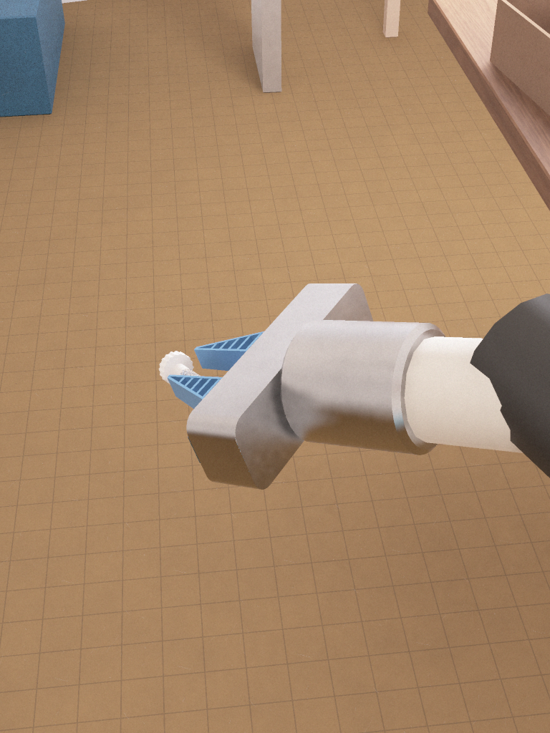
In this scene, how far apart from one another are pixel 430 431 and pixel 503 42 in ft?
2.680

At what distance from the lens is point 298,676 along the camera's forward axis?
130.4cm

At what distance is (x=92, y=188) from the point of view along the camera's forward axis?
7.526 ft

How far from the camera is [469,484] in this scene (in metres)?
1.565

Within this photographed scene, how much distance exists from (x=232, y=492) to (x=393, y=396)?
3.708ft

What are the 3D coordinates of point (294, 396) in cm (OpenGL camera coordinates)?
(1.0, -1.4, -48.2)

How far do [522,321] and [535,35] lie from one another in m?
0.744

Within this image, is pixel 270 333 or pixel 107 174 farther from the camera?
pixel 107 174

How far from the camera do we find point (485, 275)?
6.579ft

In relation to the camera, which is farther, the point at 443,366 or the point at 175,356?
the point at 175,356

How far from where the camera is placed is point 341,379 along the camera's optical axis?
465 mm

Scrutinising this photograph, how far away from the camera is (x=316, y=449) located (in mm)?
1630

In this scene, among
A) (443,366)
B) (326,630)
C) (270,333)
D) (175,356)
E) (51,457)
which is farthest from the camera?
(51,457)

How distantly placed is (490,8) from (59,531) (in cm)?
96.0

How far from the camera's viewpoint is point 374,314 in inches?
75.19

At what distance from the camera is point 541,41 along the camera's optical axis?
105.8 cm

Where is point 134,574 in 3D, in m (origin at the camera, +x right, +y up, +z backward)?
(-0.202, -0.300, -1.436)
